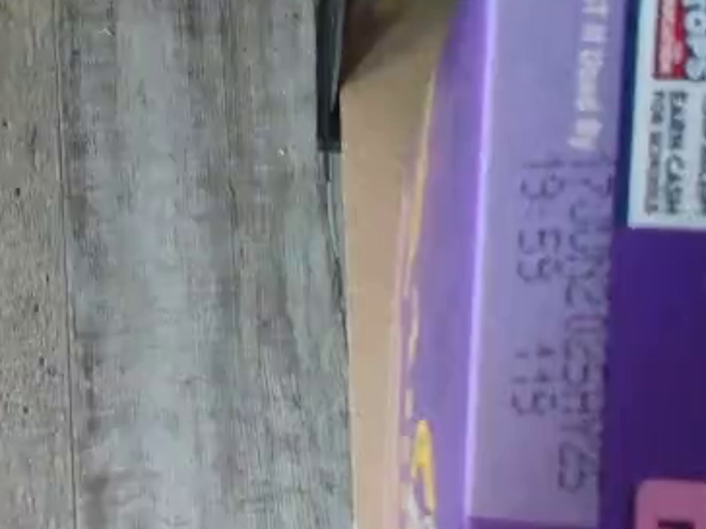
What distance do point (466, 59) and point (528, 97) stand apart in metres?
0.015

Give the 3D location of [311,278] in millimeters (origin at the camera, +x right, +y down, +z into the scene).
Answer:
(-14, 4, 384)

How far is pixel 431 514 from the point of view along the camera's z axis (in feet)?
0.420

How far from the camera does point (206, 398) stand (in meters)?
0.380

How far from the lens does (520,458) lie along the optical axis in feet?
0.357

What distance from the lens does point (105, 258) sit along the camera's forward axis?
380 mm

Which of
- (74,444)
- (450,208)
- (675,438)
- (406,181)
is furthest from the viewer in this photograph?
(74,444)

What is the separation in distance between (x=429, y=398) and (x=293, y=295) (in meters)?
0.247

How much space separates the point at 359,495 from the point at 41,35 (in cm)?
18.5

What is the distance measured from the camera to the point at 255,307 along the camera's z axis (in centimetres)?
38.2

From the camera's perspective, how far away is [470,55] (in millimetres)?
121

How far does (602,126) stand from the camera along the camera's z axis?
0.109m

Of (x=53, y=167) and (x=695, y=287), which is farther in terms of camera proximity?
(x=53, y=167)

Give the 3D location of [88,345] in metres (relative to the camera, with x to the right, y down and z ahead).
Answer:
(-0.087, 0.027, 0.378)

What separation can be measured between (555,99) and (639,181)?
0.011m

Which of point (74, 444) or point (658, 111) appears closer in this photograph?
point (658, 111)

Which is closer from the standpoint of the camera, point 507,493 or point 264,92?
point 507,493

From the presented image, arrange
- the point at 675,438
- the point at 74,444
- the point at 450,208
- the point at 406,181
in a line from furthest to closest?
the point at 74,444 → the point at 406,181 → the point at 450,208 → the point at 675,438

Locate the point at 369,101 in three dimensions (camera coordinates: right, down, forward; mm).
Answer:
(4, -43, 311)

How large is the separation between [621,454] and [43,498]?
0.300 m

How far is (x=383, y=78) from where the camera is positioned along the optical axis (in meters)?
0.310

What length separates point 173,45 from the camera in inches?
15.14

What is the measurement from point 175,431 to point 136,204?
0.075 m
